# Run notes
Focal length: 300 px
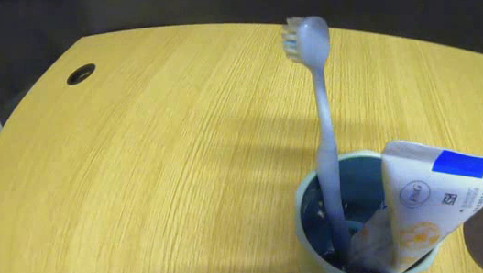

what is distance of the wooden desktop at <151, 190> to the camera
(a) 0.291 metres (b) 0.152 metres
a
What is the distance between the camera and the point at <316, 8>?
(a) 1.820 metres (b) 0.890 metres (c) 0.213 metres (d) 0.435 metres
d
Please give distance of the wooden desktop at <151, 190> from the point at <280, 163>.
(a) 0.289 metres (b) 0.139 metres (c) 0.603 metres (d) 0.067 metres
b
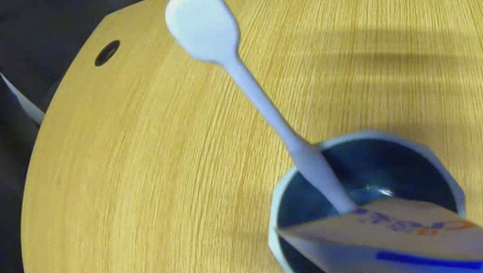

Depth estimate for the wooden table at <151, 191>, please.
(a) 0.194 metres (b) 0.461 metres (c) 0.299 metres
c
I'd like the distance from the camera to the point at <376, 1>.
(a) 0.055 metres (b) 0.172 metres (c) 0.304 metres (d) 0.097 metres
c
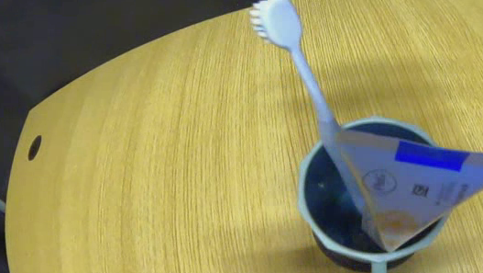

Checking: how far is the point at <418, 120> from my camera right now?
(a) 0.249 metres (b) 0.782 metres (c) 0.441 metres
a
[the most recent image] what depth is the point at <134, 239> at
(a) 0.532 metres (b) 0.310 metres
b
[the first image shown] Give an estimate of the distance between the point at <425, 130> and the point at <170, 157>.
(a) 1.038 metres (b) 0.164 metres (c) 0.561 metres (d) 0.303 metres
d
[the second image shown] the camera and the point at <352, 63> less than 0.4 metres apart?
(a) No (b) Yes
b
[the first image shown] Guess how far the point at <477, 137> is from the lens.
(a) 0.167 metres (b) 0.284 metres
b
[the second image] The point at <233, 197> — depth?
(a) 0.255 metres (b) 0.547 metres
a
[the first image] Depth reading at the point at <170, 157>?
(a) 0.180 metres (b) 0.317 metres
b
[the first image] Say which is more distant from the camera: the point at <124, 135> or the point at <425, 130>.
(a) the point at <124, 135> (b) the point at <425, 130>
a
